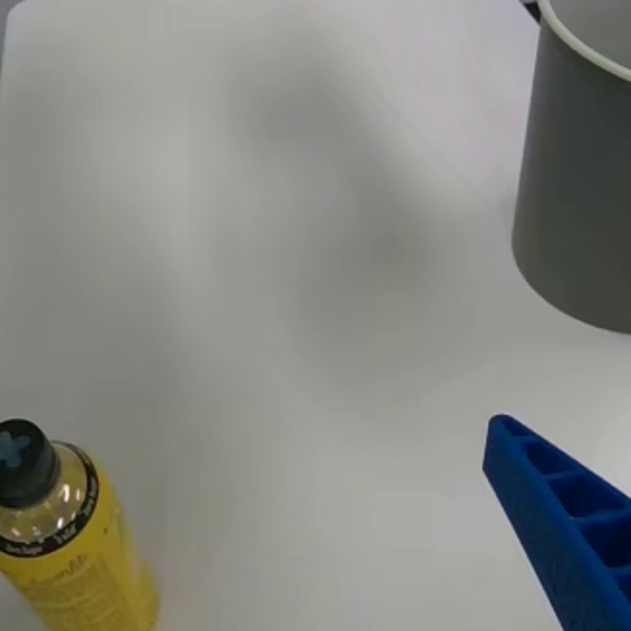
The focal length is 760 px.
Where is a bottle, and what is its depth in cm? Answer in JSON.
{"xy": [62, 550], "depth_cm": 32.4}
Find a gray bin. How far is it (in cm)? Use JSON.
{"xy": [614, 124], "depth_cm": 42.8}
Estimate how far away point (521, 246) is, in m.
0.59
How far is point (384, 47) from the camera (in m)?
0.83
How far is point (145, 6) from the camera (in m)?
0.94
